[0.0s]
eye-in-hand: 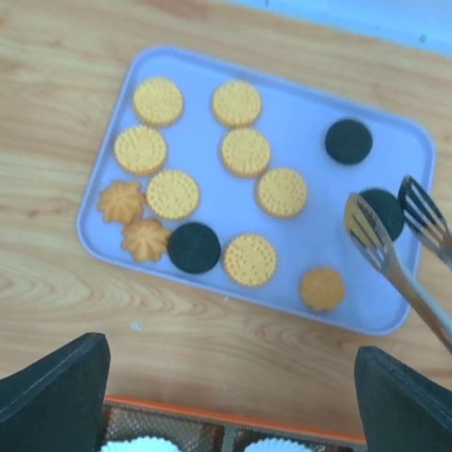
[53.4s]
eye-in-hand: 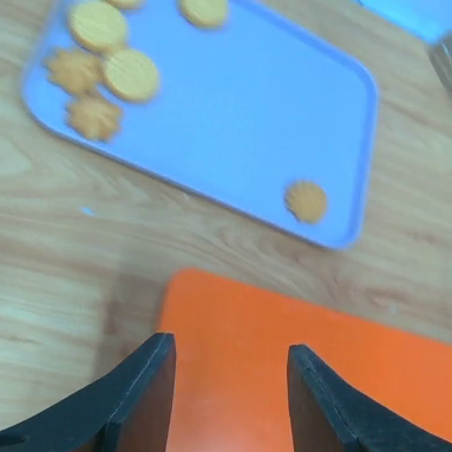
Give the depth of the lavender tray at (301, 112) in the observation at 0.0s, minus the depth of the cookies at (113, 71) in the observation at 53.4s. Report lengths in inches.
3.7in
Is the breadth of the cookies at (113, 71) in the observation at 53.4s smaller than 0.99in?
no
